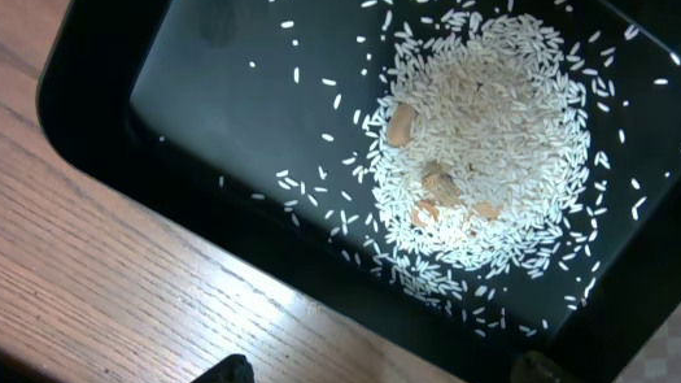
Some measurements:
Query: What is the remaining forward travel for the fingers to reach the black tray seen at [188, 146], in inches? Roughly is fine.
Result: 5 in
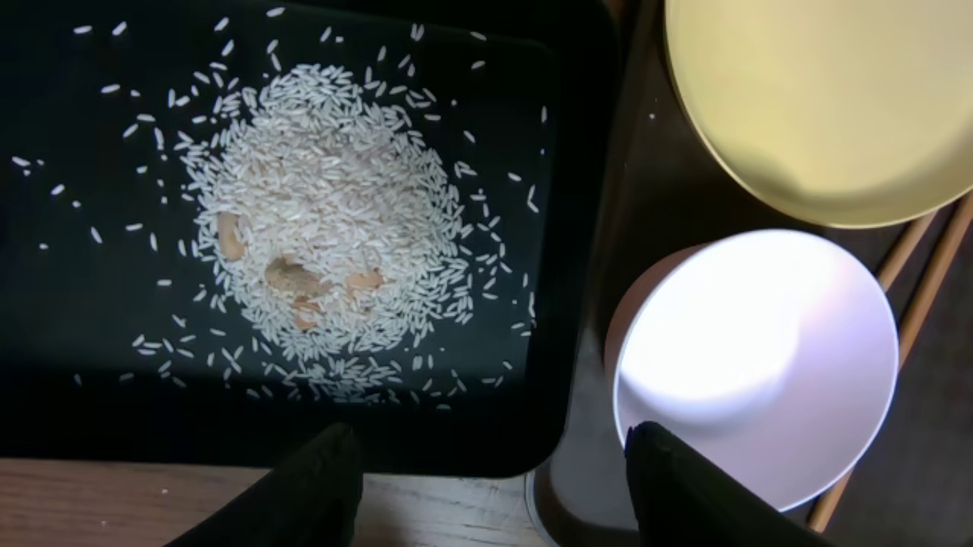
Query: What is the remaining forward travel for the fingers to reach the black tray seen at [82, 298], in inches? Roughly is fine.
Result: 4 in
